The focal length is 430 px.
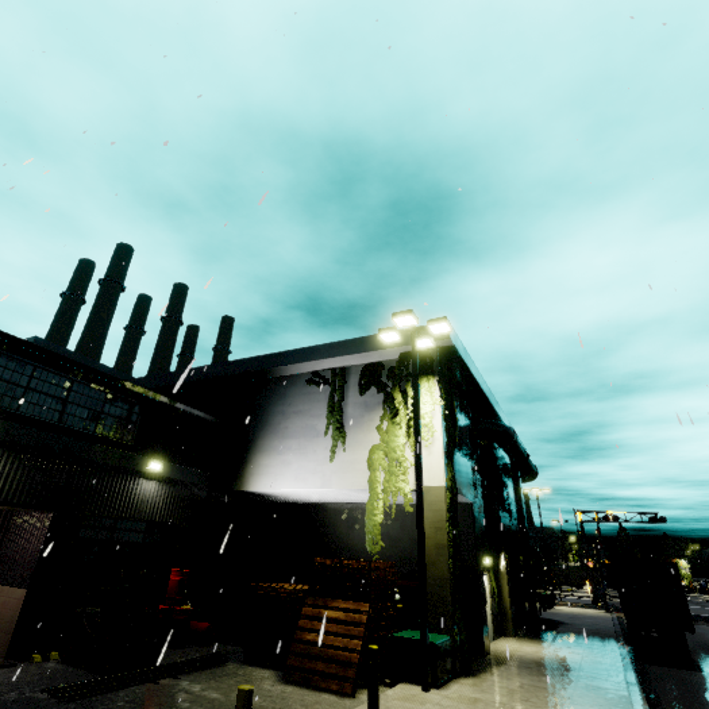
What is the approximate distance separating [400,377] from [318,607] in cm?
791

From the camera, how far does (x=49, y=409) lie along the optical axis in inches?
494

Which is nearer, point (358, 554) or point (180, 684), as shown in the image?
point (180, 684)

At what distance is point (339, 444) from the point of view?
1727 cm

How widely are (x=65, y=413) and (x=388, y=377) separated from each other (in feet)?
36.8

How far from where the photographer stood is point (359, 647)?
11175 mm

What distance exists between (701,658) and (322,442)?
64.6 feet

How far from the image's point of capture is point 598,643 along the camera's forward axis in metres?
21.0

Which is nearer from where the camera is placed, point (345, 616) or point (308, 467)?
point (345, 616)

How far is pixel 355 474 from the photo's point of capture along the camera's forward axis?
16.5 meters

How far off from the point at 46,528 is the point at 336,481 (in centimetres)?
928

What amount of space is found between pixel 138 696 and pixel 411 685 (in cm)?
641

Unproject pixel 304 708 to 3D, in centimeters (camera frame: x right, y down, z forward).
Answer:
(-109, 749, 957)

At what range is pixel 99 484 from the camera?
1357 centimetres

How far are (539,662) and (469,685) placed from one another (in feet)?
17.3

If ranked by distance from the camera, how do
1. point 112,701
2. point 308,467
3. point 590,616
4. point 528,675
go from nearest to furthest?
point 112,701
point 528,675
point 308,467
point 590,616

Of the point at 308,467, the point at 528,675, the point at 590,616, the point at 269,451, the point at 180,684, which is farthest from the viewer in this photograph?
the point at 590,616

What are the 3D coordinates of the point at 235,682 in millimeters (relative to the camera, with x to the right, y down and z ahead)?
(-2942, 8037, 10932)

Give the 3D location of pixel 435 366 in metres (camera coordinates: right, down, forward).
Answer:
(2.95, 0.49, 16.25)

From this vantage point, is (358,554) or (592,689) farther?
(358,554)

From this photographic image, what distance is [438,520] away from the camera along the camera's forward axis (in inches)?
558

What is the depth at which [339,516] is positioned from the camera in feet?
66.9

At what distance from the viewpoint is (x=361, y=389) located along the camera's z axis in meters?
17.8
